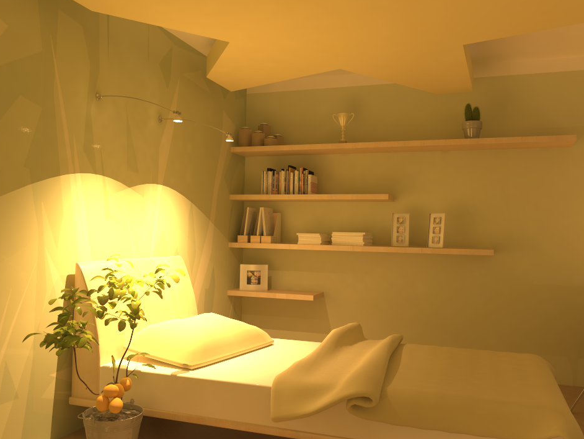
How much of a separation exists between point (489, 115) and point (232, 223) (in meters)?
2.24

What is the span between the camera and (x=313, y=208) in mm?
4684

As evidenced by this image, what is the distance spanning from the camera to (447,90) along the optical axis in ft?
13.6

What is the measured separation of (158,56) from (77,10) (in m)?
0.76

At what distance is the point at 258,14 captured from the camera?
9.04ft

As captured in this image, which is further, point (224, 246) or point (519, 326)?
point (224, 246)

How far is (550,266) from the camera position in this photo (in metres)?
4.07

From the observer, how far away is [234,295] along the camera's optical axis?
4730mm

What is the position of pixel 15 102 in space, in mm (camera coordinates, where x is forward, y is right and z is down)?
(2491, -1257, -532)

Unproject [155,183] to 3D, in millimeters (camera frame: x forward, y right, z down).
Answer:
(3572, -885, -234)

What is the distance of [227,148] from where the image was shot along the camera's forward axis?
4572mm

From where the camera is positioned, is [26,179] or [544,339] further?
[544,339]

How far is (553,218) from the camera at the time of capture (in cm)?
407

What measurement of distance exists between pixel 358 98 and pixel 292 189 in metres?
0.94

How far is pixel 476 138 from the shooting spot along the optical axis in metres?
4.06

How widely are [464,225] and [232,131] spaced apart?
2.04 meters

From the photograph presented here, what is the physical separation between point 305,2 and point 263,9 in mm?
220

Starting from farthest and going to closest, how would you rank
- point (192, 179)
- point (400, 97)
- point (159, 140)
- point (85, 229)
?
point (400, 97) > point (192, 179) > point (159, 140) > point (85, 229)

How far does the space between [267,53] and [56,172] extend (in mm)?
1426

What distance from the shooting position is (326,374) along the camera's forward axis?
2.51m

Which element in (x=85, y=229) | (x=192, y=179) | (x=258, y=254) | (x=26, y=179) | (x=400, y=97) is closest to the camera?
(x=26, y=179)

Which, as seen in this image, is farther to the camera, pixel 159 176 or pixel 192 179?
pixel 192 179

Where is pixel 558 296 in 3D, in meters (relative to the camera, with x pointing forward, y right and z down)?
(4.05, 1.96, 0.56)
